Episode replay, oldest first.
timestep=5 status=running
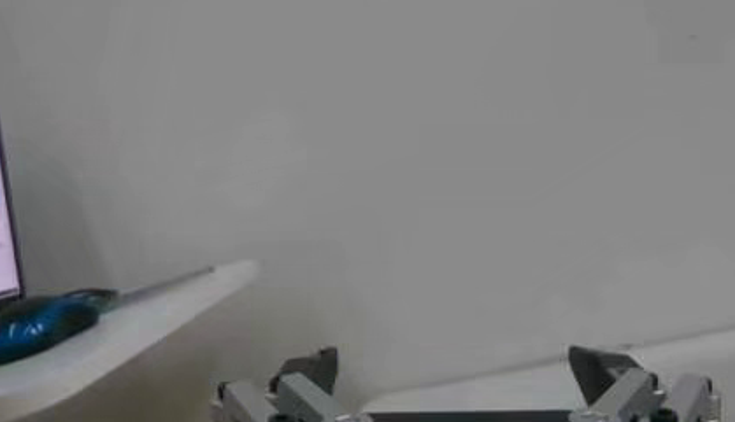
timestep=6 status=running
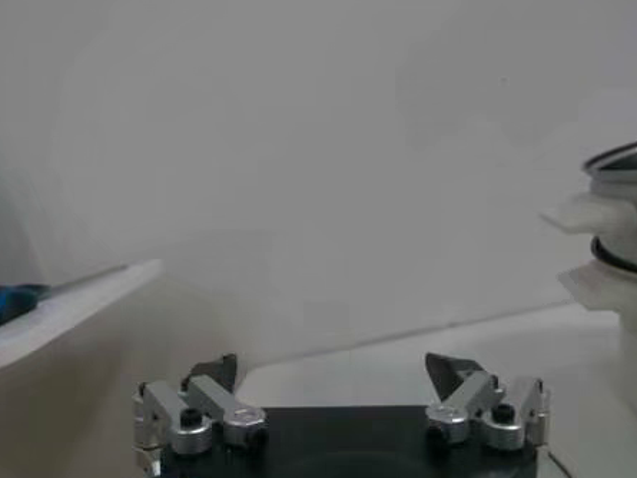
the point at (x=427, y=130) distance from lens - 66.0 centimetres
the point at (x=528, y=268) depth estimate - 67.3 centimetres
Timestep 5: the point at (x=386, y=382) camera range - 71.7 centimetres
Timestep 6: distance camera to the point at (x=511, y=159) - 65.3 centimetres
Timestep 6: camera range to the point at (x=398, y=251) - 69.1 centimetres
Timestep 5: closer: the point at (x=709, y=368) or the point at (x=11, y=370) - The point at (x=11, y=370)
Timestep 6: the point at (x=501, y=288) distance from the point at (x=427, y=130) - 25.0 centimetres
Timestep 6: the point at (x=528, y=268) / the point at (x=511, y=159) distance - 15.6 centimetres
